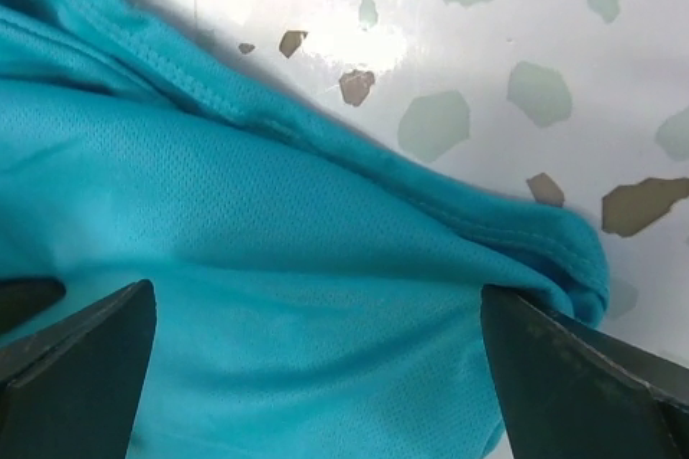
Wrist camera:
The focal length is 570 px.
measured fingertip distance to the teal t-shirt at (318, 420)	3 inches.
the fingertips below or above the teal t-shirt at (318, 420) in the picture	Above.
